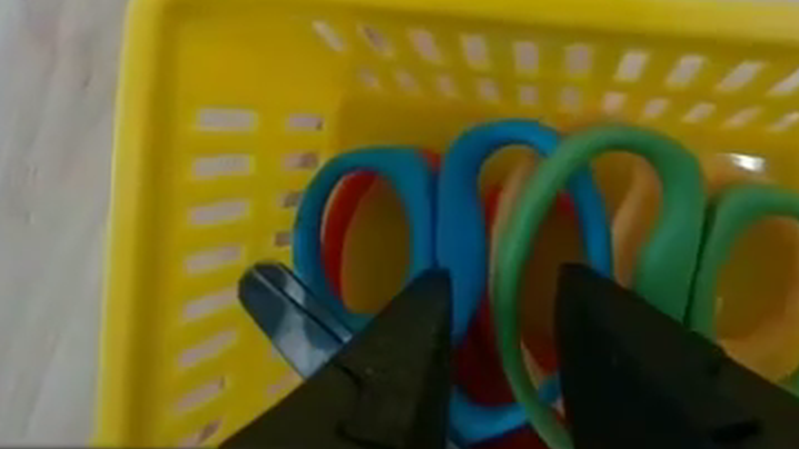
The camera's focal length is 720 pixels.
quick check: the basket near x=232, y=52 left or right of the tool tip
left
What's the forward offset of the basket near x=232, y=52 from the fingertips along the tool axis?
0.5 centimetres
